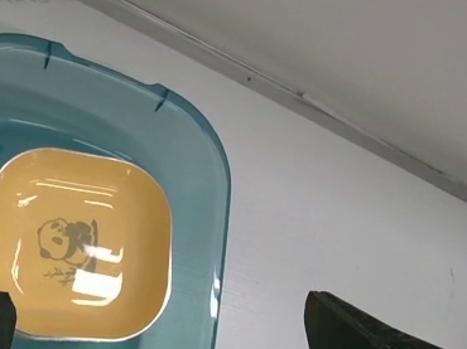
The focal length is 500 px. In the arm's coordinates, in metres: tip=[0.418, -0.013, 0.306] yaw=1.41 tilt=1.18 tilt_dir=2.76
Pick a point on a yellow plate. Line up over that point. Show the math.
Yellow plate: pixel (76, 228)
Spot straight below the gripper: (7, 343)
Offset right in the picture ~ 0.040 m
Offset up in the picture ~ 0.090 m
Picture right, in the arm's axes = (cos(yaw), sin(yaw)) = (cos(1.41), sin(1.41)) = (0.160, 0.987)
Picture up, in the arm's axes = (-sin(yaw), cos(yaw)) = (-0.987, 0.160)
Move = offset right * picture right + offset up * picture up = 0.040 * (0.160, 0.987) + 0.090 * (-0.987, 0.160) = (-0.082, 0.054) m
Goal = tip + move = (0.418, -0.013) + (-0.082, 0.054) = (0.336, 0.041) m
Distance to move = sqrt((-0.082)**2 + 0.054**2) = 0.098 m
Lined up to begin with (within 0.02 m)? 0.098 >= 0.02, so no
